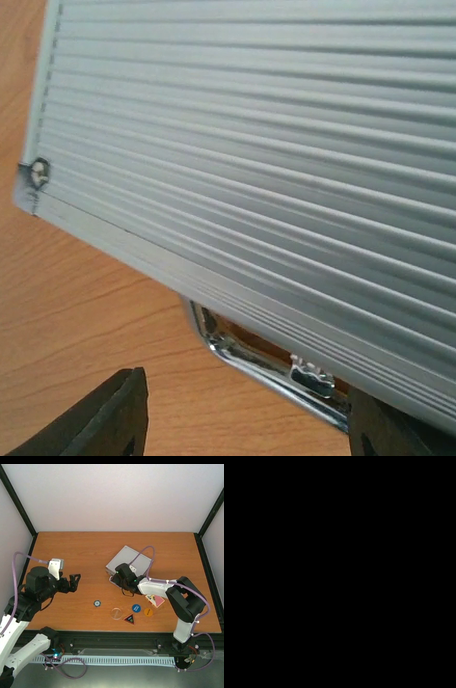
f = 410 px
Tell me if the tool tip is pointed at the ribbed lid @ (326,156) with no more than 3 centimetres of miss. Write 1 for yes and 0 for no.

0

